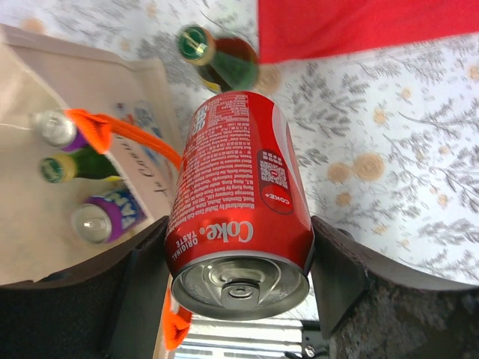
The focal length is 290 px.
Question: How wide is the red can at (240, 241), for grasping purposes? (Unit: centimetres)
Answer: 5.6 cm.

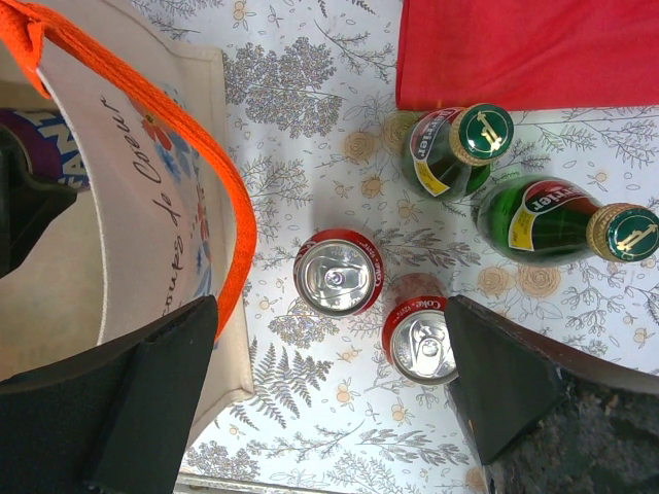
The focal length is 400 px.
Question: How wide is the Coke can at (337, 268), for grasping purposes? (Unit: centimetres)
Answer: 6.2 cm.

